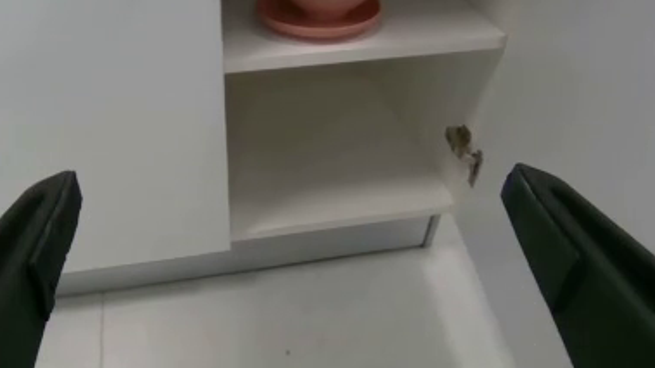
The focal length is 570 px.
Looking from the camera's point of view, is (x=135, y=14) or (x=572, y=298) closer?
(x=572, y=298)

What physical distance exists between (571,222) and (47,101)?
609 millimetres

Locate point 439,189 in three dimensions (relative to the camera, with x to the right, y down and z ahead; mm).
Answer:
(176, 10, 936)

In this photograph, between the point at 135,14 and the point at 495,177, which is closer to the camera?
the point at 135,14

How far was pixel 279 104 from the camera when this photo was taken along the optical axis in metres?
1.054

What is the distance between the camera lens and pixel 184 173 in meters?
0.713

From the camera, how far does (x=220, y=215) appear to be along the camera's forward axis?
2.539 feet

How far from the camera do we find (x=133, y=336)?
79.1 cm

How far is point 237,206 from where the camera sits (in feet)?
2.843

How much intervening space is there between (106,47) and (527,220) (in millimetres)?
561

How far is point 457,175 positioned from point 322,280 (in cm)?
26.3

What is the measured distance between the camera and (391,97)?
1.055 meters

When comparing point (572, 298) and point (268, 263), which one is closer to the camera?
point (572, 298)

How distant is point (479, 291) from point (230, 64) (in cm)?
53.2

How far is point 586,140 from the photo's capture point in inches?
26.64

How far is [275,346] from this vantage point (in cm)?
80.8

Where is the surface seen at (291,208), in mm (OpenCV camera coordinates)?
(-57, 38, 876)
